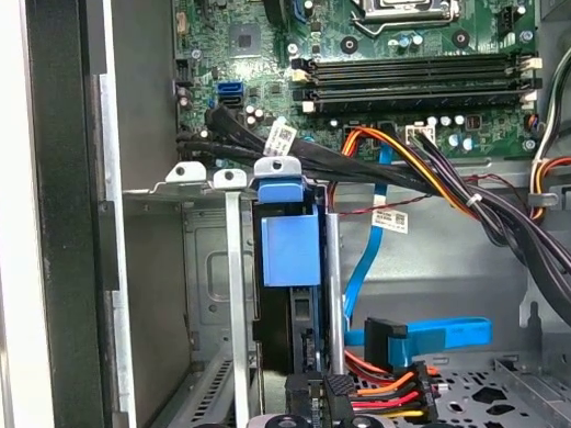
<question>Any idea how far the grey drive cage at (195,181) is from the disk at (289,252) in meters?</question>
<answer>0.044 meters</answer>
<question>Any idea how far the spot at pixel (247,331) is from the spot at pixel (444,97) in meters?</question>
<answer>0.195 meters</answer>
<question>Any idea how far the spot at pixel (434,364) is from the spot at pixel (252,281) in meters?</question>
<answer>0.207 meters</answer>
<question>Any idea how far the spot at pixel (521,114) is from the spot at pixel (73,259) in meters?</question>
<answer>0.286 meters</answer>
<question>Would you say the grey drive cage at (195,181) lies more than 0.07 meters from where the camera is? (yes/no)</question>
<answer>Yes</answer>
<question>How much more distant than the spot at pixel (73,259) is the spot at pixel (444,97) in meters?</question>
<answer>0.123 meters</answer>
